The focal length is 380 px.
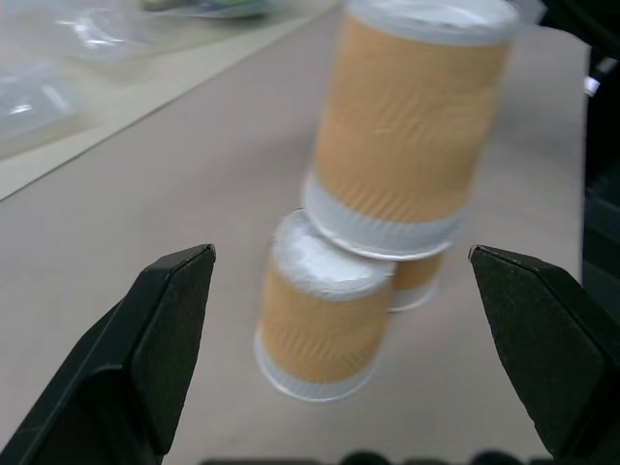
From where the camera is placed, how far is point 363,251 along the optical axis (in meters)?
0.15

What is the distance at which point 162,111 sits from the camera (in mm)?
369

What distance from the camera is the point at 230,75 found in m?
0.43

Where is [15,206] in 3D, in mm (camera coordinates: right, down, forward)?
(-210, -19, 269)

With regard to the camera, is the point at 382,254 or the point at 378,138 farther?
the point at 382,254

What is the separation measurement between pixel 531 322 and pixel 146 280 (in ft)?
0.25

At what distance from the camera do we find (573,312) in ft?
0.22

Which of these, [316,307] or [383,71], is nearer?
[383,71]

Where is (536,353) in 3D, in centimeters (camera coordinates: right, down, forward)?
(4.5, 2.4, 7.6)

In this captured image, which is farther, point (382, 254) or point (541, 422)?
point (382, 254)

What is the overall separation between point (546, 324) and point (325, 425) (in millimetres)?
141

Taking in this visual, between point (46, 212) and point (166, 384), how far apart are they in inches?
10.14

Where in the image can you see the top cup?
(412,126)

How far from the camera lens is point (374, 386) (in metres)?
0.20

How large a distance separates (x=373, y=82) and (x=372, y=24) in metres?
0.02

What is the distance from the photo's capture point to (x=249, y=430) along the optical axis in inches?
7.12

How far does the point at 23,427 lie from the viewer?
0.05 metres

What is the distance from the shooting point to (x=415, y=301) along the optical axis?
23.4cm
